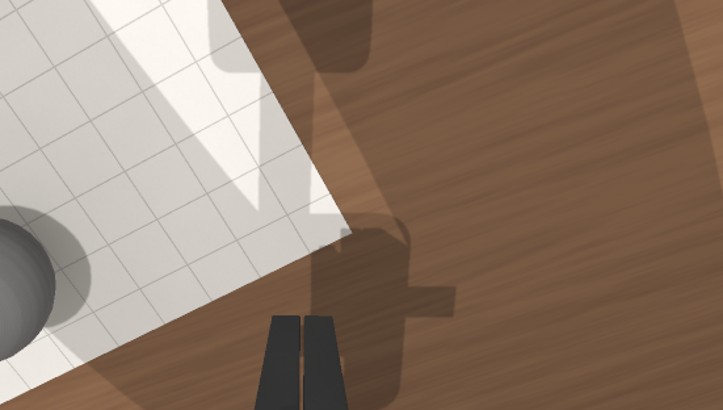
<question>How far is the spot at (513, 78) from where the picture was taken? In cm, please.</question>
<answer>20.2 cm</answer>
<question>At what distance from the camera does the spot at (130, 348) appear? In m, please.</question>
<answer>0.225 m</answer>
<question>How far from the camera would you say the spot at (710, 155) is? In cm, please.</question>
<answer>21.8 cm</answer>
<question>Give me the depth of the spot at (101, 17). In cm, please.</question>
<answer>18.1 cm</answer>
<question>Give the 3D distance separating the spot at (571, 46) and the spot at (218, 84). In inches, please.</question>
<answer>4.0 in</answer>
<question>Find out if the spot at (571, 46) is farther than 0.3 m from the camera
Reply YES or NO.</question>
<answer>NO</answer>
